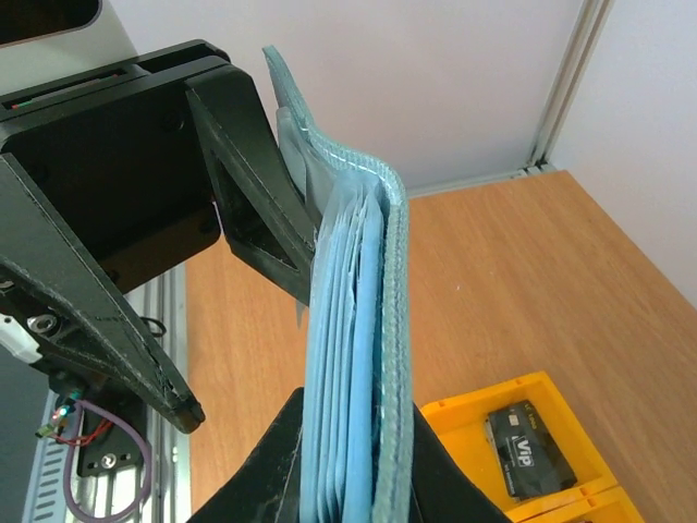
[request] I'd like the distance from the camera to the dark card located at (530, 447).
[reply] approximately 449 millimeters
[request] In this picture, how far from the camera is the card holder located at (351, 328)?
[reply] approximately 61 millimeters
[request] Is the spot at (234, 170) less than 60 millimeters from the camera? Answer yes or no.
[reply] no
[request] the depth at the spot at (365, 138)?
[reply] approximately 721 millimeters
